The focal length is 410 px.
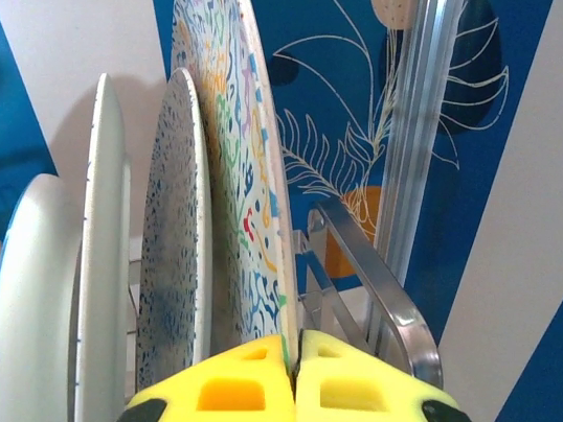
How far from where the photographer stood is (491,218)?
414 mm

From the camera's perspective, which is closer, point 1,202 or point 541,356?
point 541,356

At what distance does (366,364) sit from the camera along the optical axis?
0.075 meters

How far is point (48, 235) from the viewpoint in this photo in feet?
0.614

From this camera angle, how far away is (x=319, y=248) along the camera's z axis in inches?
16.06

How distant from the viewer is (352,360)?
0.076 meters

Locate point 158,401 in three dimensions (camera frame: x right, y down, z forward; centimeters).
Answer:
(-1.9, 2.9, 6.3)

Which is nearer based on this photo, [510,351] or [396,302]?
[396,302]

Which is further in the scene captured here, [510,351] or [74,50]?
[510,351]

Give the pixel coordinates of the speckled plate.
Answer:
(169, 237)

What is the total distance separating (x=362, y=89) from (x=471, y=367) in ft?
1.165

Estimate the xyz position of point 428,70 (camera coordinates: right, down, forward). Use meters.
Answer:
(0.159, -0.152, 0.439)

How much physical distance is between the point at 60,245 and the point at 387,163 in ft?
1.374

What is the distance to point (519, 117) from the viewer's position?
1.172 feet

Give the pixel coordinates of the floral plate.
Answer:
[239, 144]

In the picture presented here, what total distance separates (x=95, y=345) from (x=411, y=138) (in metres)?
0.434

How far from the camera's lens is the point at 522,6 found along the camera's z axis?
333 mm

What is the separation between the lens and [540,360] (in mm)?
383

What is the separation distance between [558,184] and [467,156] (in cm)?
11.0
